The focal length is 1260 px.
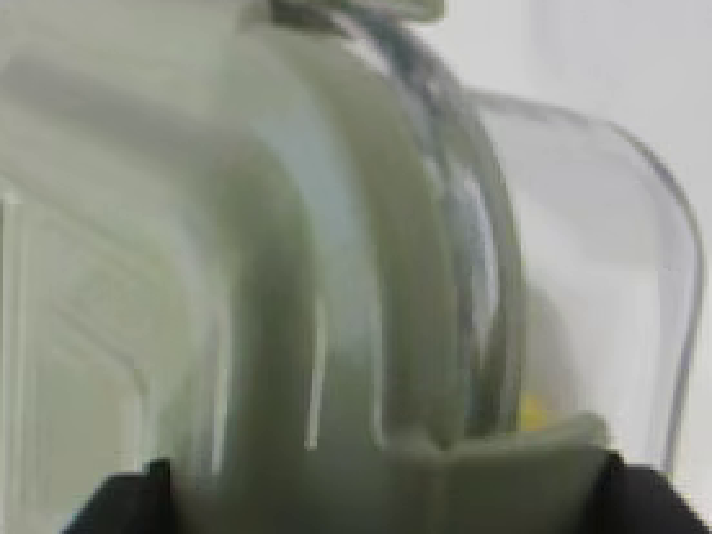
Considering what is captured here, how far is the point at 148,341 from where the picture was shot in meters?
0.12

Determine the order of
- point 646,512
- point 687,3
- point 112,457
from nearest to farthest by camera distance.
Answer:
1. point 646,512
2. point 112,457
3. point 687,3

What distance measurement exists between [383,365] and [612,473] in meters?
0.03

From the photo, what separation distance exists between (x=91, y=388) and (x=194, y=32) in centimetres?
4.0

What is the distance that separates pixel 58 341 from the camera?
0.458 feet

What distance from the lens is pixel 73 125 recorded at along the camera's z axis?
0.421 ft

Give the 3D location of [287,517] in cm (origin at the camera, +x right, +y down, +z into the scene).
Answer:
(-0.5, 2.0, 10.2)

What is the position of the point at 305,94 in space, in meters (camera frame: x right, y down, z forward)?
(-0.004, -0.014, 0.105)

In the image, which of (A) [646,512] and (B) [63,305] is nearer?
(A) [646,512]

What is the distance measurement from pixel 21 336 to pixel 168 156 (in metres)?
0.04

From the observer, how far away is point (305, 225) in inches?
4.04

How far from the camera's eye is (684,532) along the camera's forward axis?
10.0cm

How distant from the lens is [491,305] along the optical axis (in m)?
0.10

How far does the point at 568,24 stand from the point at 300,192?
0.693 feet

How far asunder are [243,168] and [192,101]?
1.1 cm

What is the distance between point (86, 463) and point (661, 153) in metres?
0.18

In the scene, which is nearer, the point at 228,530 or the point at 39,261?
the point at 228,530

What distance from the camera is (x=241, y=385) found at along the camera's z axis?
10.3 cm

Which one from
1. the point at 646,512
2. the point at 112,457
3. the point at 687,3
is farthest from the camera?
the point at 687,3

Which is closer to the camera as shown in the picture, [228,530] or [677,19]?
[228,530]

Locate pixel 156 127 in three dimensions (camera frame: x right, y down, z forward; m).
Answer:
(-0.018, -0.013, 0.117)

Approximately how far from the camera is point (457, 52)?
330 mm

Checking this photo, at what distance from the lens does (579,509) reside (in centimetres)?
10.7
